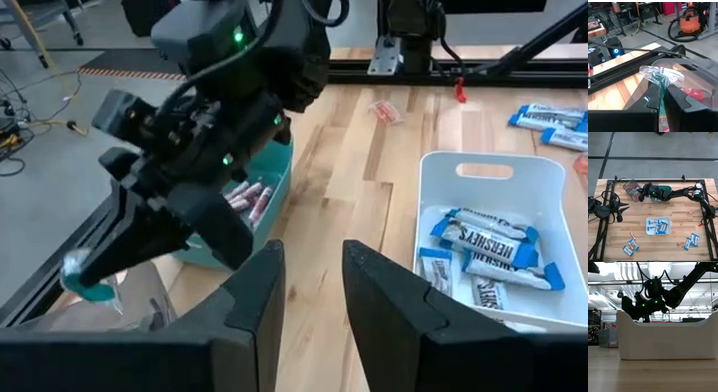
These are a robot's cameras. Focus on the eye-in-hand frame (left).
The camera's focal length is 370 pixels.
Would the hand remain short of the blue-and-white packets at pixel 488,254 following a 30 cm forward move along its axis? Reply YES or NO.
NO
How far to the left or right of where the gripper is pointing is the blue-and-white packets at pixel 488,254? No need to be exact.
Right 0.20 m
